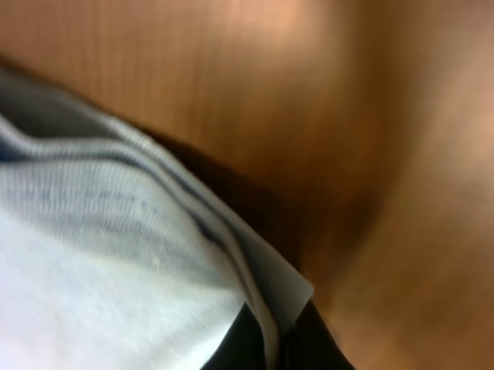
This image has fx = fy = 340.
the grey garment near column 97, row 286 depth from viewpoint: 10.9 cm
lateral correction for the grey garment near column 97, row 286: Left
